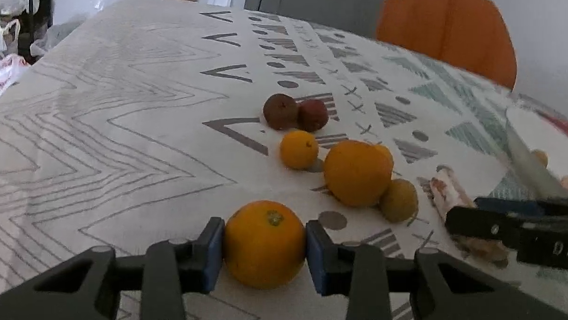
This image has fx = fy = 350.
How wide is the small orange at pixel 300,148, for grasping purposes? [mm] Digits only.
24
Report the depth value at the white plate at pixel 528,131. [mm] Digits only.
362
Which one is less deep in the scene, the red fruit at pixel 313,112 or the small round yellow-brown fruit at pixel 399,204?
small round yellow-brown fruit
